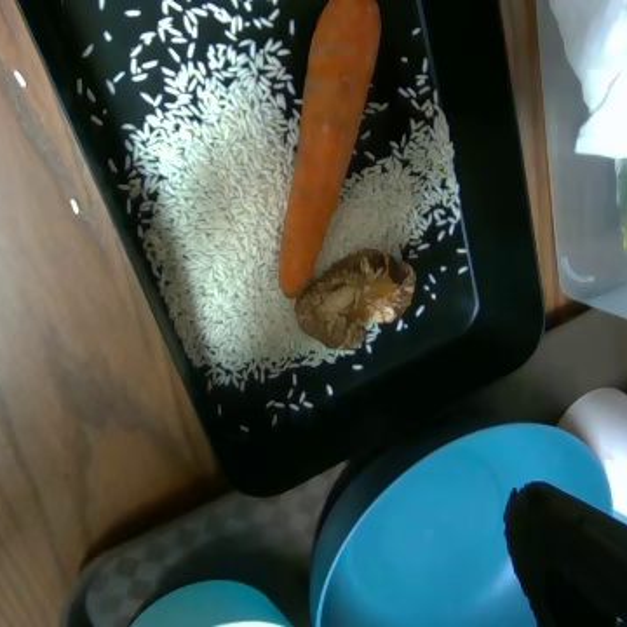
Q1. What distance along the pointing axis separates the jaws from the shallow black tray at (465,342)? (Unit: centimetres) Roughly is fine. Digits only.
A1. 22

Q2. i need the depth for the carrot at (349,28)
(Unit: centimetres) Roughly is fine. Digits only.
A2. 23

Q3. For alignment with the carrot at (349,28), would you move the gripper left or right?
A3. right

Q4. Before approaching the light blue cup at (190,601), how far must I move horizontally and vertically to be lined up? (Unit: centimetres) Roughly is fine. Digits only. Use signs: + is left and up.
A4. [3, -20]

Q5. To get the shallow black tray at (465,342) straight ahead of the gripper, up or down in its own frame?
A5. down

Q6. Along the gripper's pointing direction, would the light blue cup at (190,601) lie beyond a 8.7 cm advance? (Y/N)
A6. Y.

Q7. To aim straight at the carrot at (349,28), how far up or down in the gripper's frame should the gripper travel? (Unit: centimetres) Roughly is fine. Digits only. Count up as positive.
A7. 8

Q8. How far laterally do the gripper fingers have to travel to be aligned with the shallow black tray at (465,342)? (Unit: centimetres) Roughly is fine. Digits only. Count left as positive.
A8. -13

